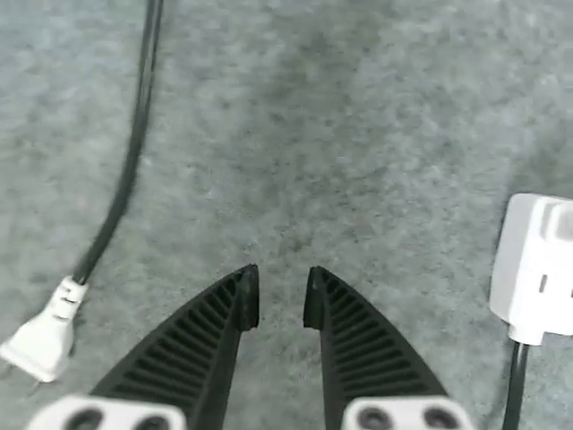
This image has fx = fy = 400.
depth of the surface at column 466, row 337	169 millimetres.
depth of the socket near column 538, row 270	147 millimetres.
depth of the surface at column 473, row 180	166 millimetres.
depth of the surface at column 393, row 103	165 millimetres.
depth of the surface at column 105, row 117	164 millimetres.
depth of the surface at column 524, row 138	166 millimetres.
